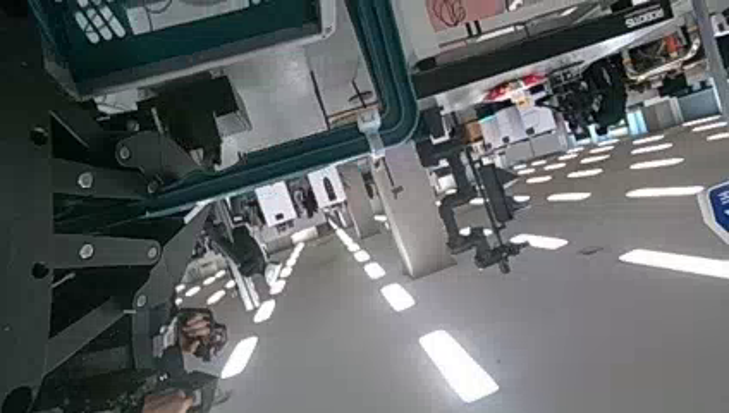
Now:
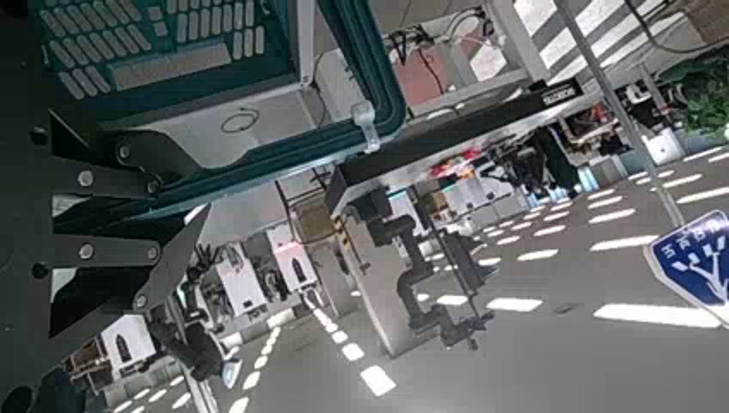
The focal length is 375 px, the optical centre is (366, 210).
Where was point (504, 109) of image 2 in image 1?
[578, 30]
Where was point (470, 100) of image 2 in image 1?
[545, 17]
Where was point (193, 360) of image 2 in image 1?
[240, 258]
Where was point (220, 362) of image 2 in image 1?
[263, 263]
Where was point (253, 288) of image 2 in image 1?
[285, 202]
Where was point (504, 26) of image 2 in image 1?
out of view
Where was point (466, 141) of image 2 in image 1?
[532, 64]
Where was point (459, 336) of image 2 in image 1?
[492, 260]
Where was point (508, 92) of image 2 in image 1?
[584, 10]
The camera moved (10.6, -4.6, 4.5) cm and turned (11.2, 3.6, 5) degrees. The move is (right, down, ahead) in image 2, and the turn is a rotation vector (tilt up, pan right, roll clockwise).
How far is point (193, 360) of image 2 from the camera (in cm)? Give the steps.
In image 1: (240, 258)
Lens distortion: small
Without the rotation = (240, 258) rotated by (-11.2, -3.6, -5) degrees = (215, 350)
Disparity in x = 215 - 193 = 22 px
Pixels from centre = 215 - 366 = -151 px
Depth = (focal length · move right - pixels from centre · move ahead) / disparity = (375 · 10.6 - (-151) · 4.5) / 22 = (3975 - (-679.5)) / 22 = 4654.5 / 22 = 211.6 cm
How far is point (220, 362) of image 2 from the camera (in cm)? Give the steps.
In image 1: (263, 263)
Lens distortion: small
Without the rotation = (263, 263) rotated by (-11.2, -3.6, -5) degrees = (240, 353)
Disparity in x = 240 - 220 = 20 px
Pixels from centre = 240 - 366 = -126 px
Depth = (focal length · move right - pixels from centre · move ahead) / disparity = (375 · 10.6 - (-126) · 4.5) / 20 = (3975 - (-567)) / 20 = 4542 / 20 = 227.1 cm
